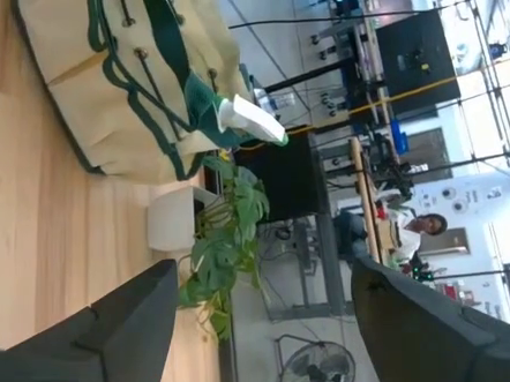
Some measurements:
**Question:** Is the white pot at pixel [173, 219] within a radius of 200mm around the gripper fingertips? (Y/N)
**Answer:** N.

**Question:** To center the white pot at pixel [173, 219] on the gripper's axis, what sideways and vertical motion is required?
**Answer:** 71mm left / 90mm down.

